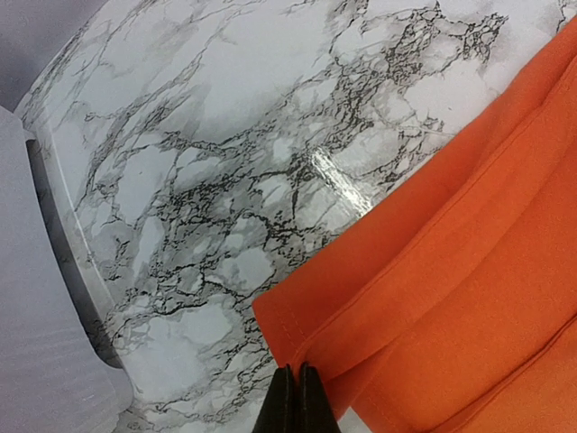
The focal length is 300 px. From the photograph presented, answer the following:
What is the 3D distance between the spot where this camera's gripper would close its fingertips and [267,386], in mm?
74

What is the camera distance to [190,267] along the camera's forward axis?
0.171 metres

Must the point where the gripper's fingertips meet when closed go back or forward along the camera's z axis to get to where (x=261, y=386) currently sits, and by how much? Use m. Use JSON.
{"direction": "forward", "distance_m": 0.062}

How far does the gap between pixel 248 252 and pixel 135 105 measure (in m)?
0.144

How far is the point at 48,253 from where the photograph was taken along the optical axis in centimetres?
16.3

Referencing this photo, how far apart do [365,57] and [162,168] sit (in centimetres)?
14.8

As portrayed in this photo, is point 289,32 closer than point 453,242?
No

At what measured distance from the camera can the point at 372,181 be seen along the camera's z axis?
6.22 inches

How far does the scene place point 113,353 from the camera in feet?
0.574

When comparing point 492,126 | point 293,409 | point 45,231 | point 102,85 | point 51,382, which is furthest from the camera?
point 102,85

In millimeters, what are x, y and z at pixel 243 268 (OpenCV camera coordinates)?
(-28, 25, 165)

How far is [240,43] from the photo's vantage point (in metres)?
0.187

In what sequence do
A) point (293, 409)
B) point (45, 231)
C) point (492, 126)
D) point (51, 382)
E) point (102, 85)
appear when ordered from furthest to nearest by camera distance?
point (102, 85) → point (45, 231) → point (492, 126) → point (51, 382) → point (293, 409)

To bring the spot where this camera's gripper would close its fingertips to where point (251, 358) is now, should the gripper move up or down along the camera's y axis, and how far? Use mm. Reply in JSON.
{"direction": "down", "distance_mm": 23}

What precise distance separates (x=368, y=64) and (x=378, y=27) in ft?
0.113

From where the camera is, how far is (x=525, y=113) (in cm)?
13.1

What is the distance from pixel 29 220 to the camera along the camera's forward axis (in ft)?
0.523

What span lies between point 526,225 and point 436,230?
6.1 cm

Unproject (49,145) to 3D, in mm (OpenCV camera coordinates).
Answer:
(-230, -72, 215)

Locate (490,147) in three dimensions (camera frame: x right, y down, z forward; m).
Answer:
(0.105, -0.040, 0.136)

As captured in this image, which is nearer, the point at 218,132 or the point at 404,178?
the point at 404,178

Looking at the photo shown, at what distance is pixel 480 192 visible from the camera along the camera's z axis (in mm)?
124

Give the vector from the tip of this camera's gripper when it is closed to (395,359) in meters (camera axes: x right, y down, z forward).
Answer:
(0.049, 0.014, 0.041)

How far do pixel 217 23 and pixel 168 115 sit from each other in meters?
0.084

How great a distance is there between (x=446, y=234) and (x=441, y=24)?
15.0cm

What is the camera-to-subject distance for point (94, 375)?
5.46 inches

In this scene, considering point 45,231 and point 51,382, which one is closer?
point 51,382
